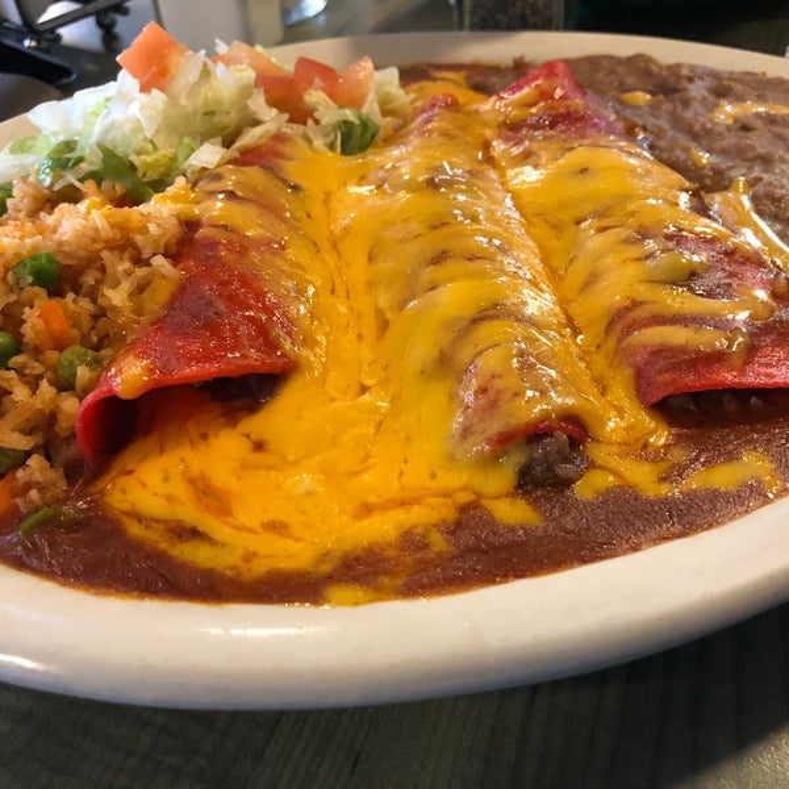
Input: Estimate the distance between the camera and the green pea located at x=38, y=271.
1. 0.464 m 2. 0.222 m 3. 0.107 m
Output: 2
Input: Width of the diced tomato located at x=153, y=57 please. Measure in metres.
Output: 0.014 m
